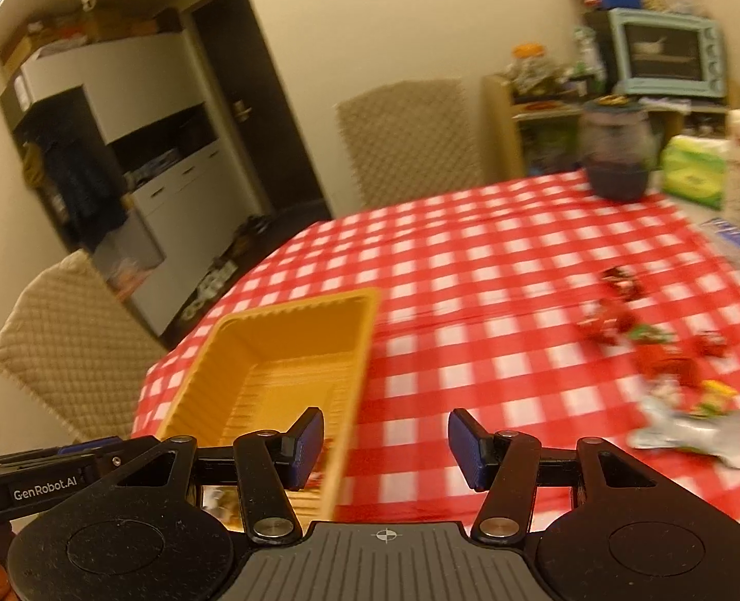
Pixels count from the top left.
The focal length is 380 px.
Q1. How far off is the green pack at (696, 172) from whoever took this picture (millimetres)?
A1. 444

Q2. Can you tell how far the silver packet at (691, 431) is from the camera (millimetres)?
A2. 202

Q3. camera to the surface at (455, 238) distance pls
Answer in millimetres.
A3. 572

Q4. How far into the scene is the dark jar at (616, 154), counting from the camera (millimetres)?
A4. 480

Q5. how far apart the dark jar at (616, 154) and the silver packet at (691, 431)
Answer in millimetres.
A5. 454

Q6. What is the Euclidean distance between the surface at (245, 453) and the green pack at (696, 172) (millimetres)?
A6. 726

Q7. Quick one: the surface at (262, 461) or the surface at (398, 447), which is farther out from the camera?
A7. surface at (398, 447)

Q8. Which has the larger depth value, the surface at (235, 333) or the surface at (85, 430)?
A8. surface at (85, 430)

